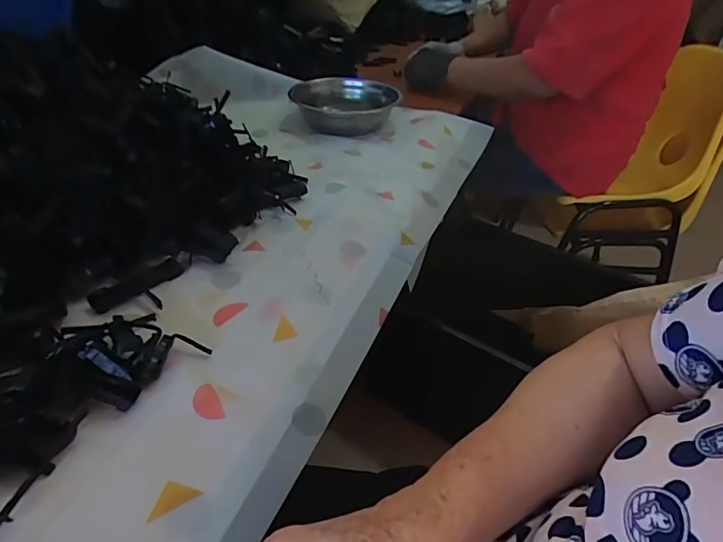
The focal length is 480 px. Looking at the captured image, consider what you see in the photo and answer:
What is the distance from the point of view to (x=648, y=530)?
0.668ft

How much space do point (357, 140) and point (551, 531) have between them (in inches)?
26.95

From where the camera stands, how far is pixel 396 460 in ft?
3.311

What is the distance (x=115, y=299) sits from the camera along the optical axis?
47.5 cm

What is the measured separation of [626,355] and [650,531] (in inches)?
6.05

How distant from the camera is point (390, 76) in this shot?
3.914 feet

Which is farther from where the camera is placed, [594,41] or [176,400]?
[594,41]

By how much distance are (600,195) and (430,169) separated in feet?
1.793

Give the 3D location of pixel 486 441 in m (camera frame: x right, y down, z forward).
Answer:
(0.073, 0.099, 0.276)

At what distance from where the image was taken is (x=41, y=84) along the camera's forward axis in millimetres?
523

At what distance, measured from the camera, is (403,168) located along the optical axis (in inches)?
29.45

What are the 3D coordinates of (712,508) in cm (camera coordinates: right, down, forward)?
(14.1, 9.5, 19.1)

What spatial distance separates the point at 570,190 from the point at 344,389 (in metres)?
0.903

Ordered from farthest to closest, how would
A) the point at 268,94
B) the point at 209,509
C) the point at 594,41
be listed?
the point at 268,94 → the point at 594,41 → the point at 209,509

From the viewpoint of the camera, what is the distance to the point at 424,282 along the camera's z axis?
1.127m

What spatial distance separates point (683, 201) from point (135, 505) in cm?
119.0

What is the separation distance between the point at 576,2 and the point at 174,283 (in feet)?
2.460

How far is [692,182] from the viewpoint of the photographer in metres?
1.048

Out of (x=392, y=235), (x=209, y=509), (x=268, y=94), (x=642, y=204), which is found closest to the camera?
(x=209, y=509)

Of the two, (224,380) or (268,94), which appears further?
(268,94)

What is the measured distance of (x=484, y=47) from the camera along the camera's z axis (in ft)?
4.057

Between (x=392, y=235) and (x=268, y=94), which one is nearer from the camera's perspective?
(x=392, y=235)

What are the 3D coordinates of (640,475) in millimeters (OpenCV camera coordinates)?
(132, 97, 225)
